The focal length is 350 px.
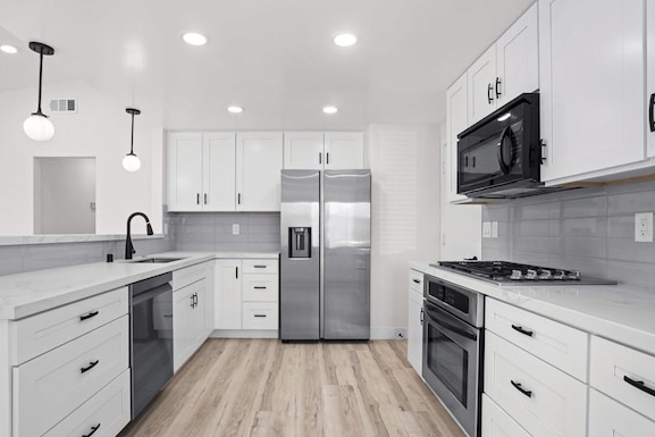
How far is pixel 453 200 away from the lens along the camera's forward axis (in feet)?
8.78

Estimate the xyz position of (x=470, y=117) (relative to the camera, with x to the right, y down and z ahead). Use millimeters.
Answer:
(959, -678, 2402)

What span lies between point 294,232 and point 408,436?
2181 millimetres

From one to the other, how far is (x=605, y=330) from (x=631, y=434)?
0.26 m

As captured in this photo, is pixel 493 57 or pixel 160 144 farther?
pixel 160 144

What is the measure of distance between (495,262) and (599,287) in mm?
874

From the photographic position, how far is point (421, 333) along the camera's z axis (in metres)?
2.61

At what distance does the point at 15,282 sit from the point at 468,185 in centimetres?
253

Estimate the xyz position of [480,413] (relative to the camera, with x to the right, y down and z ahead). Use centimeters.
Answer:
(75, 96, 173)

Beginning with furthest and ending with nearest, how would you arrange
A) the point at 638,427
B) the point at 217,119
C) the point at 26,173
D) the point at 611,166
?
the point at 26,173, the point at 217,119, the point at 611,166, the point at 638,427

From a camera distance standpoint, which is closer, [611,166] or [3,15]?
[611,166]

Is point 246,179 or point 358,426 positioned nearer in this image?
point 358,426

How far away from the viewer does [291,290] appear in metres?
3.65

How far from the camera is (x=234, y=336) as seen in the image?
3817 mm

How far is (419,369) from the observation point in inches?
104

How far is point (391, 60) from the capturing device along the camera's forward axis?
235 cm

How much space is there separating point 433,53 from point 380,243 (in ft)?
6.77

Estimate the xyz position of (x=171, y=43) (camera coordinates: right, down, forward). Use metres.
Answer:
(-0.94, -1.06, 2.13)

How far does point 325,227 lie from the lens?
12.0 ft

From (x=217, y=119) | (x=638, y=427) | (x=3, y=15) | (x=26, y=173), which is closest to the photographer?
(x=638, y=427)

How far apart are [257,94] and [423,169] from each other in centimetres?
195

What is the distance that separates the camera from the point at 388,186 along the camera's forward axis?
3.87 m

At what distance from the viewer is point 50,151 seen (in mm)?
4376
